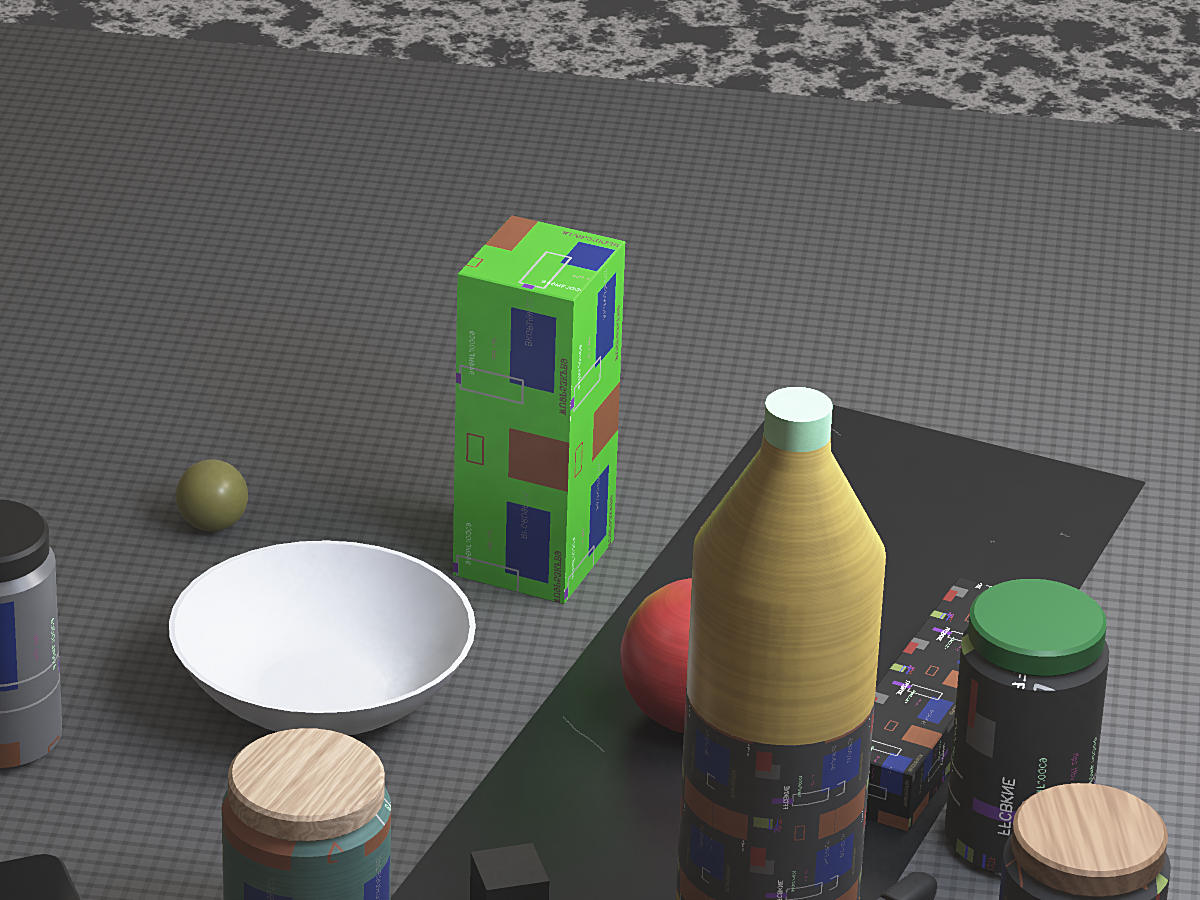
What distance separates the spot at pixel (754, 433) from the bowl at (322, 635), in m? Round it. Answer in JSON.
Answer: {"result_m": 0.3}
Give me the range from the camera to the ball at (211, 495). Answer in m. Round it. Answer in JSON.
Answer: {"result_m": 2.4}
Estimate how far from the lens the jar at (1023, 708) is. Answer in m. Round it. Answer in JSON.
Answer: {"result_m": 2.1}
